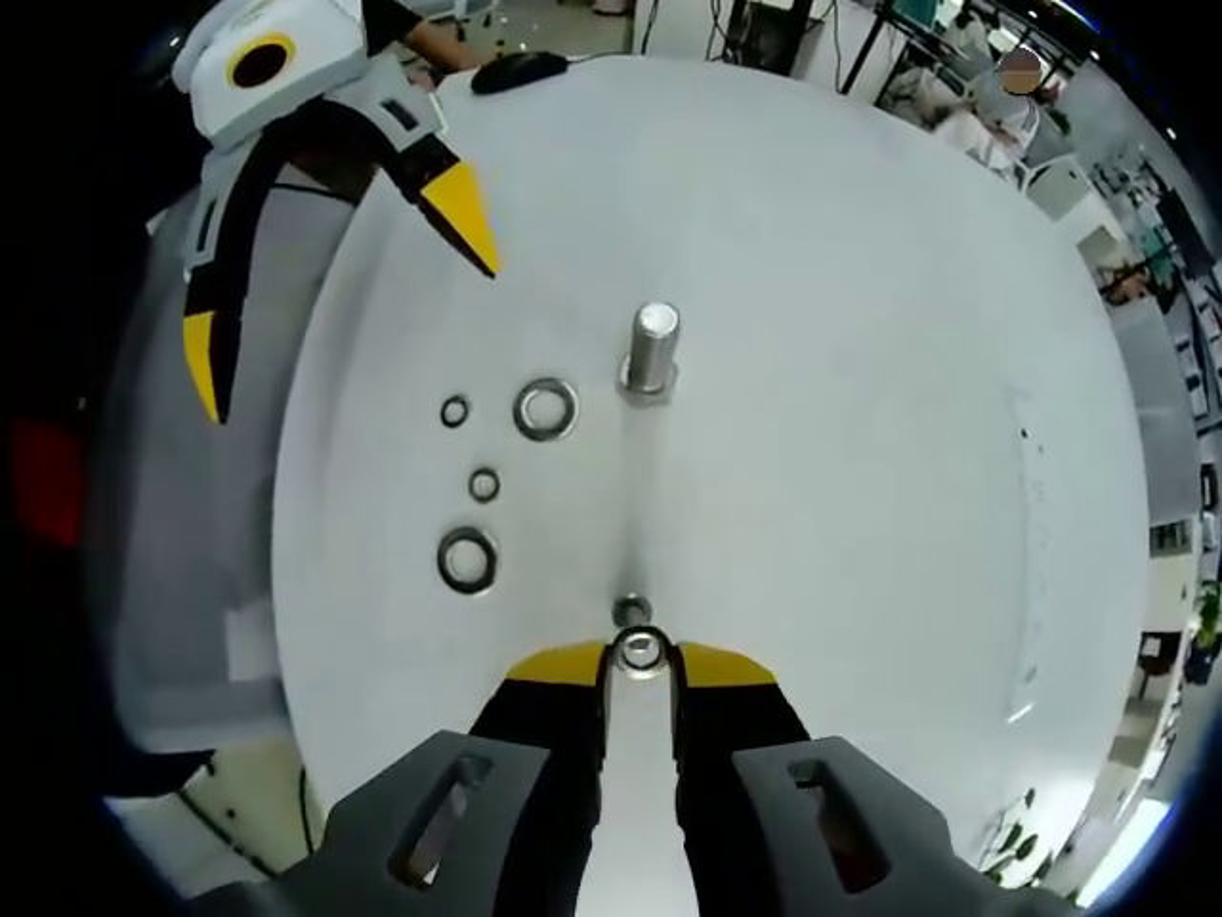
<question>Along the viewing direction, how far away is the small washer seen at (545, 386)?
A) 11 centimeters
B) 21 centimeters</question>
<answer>B)</answer>
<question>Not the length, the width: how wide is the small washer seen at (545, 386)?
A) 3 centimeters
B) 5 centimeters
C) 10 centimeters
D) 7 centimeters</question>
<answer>A)</answer>
